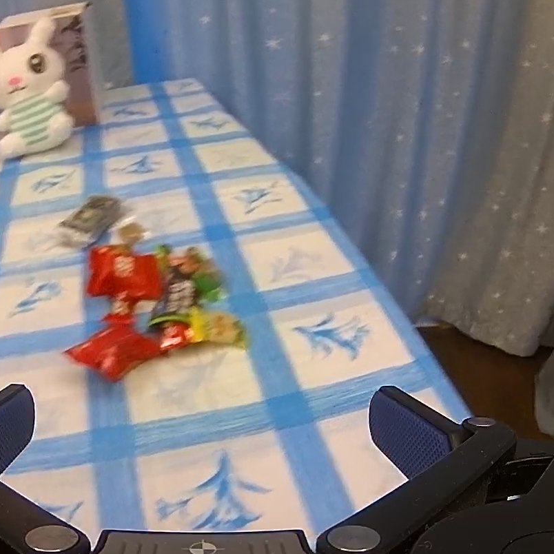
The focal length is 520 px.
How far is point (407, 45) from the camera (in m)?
0.895
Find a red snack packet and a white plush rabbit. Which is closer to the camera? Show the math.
Red snack packet: pixel (113, 351), depth ≈ 35.2 cm
White plush rabbit: pixel (25, 87), depth ≈ 65.2 cm
Compare the depths: 35.2 < 65.2
Closer to the camera: red snack packet
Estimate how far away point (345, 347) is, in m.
0.378
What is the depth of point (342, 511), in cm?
27.2
